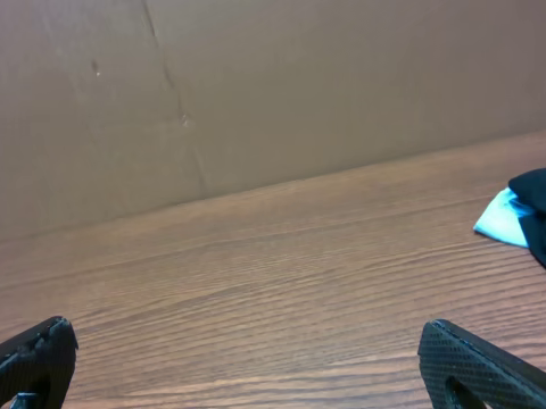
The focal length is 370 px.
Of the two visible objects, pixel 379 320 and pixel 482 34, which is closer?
pixel 379 320

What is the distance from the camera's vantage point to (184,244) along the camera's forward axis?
51.6cm

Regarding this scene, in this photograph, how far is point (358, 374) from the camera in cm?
28.7

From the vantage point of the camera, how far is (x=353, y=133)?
0.617 metres

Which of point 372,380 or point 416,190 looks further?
point 416,190

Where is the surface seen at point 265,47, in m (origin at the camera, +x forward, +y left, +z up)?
(0.542, 0.012, 0.232)

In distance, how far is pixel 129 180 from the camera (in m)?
0.622

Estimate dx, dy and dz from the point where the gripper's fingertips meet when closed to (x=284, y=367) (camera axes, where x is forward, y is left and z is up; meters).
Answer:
(0.209, -0.016, -0.099)

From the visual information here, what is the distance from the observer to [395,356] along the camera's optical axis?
0.296 metres

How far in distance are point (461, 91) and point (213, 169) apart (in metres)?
0.415

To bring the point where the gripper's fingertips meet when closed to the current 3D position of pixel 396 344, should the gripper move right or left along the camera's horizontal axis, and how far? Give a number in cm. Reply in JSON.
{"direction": "right", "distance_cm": 10.6}

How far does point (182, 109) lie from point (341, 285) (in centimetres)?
37.0

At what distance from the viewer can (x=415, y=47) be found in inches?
22.04

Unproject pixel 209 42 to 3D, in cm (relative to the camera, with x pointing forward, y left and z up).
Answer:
(53.1, 9.3, 23.7)

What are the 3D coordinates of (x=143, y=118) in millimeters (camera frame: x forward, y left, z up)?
(574, 206, 137)

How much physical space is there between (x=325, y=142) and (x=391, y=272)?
0.295 metres

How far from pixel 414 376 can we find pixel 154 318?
0.842 ft

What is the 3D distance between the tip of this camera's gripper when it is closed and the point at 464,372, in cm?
4.9

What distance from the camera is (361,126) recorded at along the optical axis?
24.10 inches

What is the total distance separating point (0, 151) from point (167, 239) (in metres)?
0.330

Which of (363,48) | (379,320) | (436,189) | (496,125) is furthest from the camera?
(496,125)

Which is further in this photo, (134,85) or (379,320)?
(134,85)

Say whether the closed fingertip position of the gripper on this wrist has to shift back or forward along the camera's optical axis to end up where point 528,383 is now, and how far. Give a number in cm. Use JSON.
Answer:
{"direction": "back", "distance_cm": 3.0}

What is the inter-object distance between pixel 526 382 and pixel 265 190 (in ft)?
1.855

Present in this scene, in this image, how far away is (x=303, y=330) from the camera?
0.337m

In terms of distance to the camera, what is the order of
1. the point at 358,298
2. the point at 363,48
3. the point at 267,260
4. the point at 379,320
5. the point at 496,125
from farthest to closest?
the point at 496,125 → the point at 363,48 → the point at 267,260 → the point at 358,298 → the point at 379,320

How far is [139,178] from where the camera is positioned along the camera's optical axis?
62.3 centimetres
